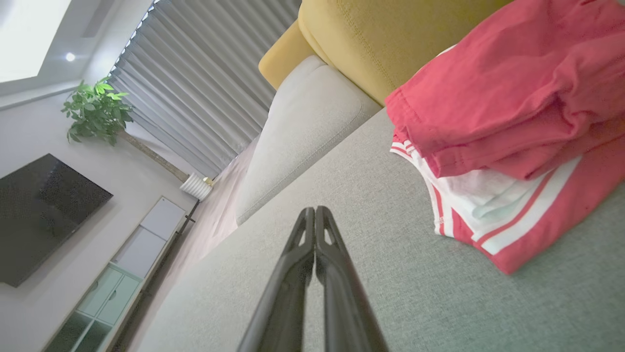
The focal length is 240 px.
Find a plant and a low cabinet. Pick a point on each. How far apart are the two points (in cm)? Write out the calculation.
Plant: pixel (97, 107), depth ~ 276.4 cm
Low cabinet: pixel (122, 273), depth ~ 203.4 cm
Difference in the image plane ~ 194.5 cm
Depth difference = 276.4 - 203.4 = 73.0 cm
Distance = sqrt(difference in the image plane**2 + depth difference**2) = sqrt(194.5**2 + 73.0**2) = 207.7 cm
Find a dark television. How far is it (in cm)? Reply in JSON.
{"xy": [43, 214], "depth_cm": 203.3}
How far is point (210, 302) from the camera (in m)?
0.392
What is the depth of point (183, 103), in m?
3.627
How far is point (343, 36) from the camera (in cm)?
50.8
